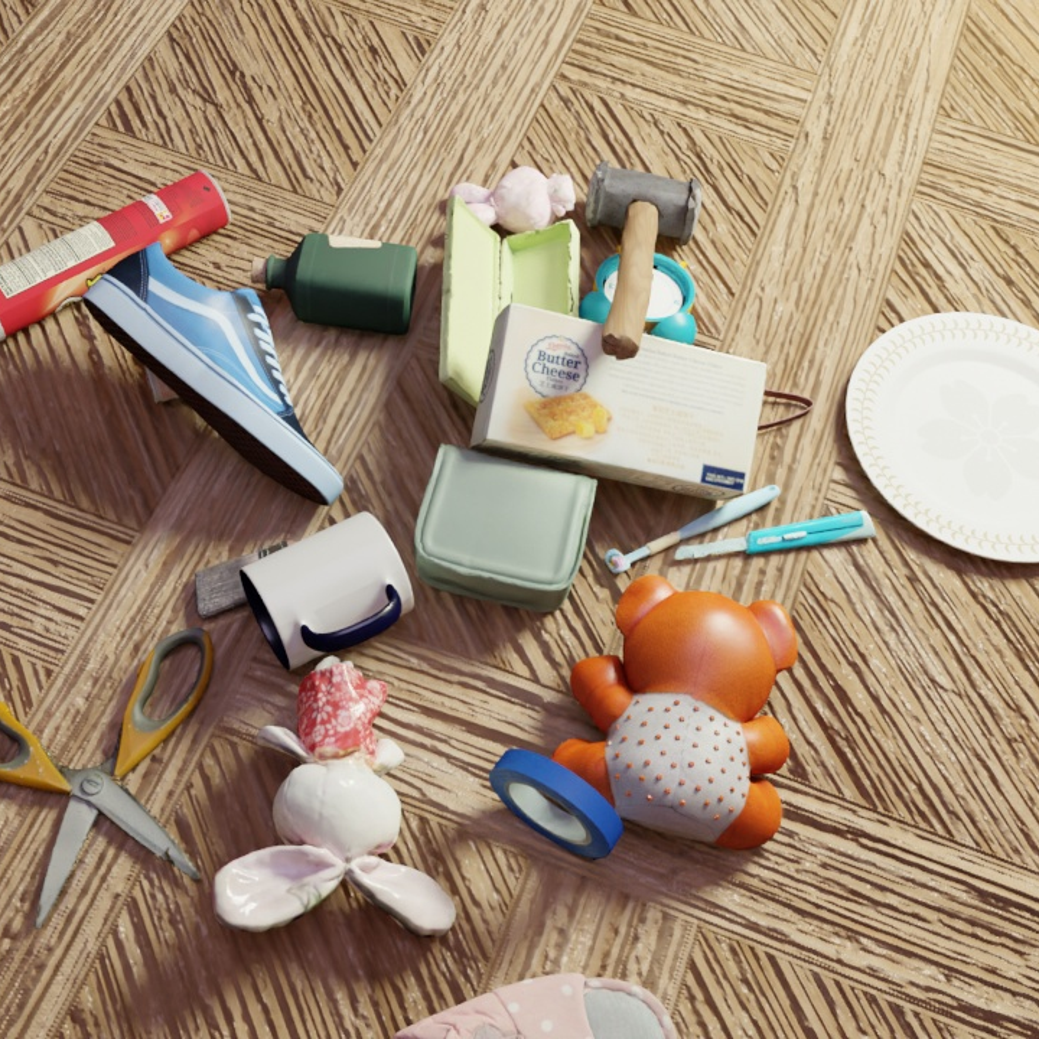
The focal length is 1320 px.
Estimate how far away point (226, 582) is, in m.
0.97
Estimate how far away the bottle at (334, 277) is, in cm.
107.6
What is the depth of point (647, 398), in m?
0.97
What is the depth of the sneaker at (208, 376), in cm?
98.9
